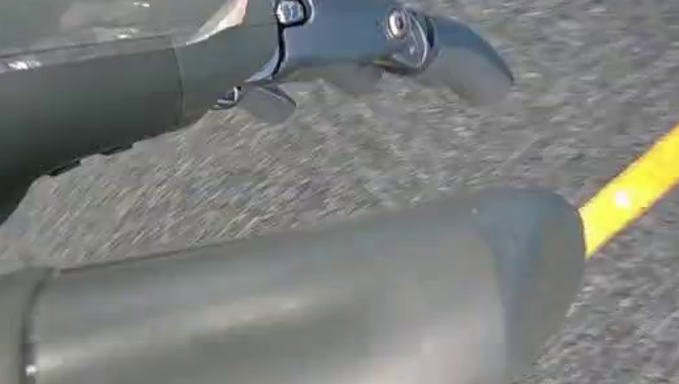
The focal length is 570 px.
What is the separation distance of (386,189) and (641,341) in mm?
243

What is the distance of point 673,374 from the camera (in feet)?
1.27

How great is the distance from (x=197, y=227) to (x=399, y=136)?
0.24 meters

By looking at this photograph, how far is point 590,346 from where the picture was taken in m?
0.42

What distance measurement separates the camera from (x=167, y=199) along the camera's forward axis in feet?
2.10

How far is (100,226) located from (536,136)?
1.632 feet

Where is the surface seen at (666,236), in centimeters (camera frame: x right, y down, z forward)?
(24.4, 3.3, 41.1)

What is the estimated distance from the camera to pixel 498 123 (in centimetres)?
49.0

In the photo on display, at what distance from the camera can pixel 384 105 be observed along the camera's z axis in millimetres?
545

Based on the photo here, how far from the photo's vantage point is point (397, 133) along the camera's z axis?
531 millimetres

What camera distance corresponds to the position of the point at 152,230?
0.64m

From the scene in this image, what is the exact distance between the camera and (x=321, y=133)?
1.867ft

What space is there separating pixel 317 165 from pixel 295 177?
26 millimetres

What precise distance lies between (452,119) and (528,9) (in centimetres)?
11.6

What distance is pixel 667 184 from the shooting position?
420mm

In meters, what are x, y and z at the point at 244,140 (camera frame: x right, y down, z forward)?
(-0.099, -0.053, 0.610)

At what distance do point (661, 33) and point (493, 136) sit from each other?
0.501 ft

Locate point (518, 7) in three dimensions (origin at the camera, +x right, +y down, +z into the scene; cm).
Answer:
(16.0, -16.4, 50.8)
